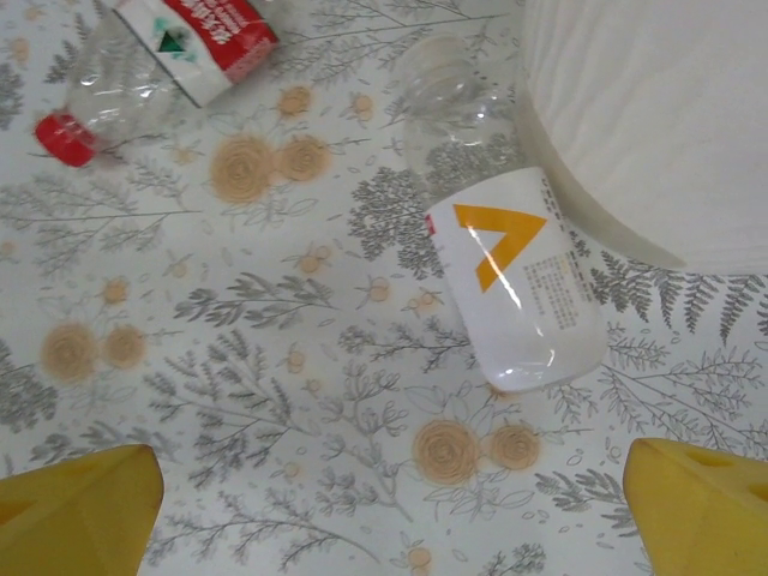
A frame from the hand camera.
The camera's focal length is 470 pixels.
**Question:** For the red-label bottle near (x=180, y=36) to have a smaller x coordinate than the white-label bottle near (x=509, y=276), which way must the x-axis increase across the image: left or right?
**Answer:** Right

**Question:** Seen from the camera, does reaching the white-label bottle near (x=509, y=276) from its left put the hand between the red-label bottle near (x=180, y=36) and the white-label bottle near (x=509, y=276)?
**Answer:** Yes

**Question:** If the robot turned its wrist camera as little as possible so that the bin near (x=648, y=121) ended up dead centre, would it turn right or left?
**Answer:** Right

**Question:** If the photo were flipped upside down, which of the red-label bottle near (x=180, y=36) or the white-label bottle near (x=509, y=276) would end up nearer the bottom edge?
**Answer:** The red-label bottle

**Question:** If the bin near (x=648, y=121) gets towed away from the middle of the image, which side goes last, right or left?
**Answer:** Left

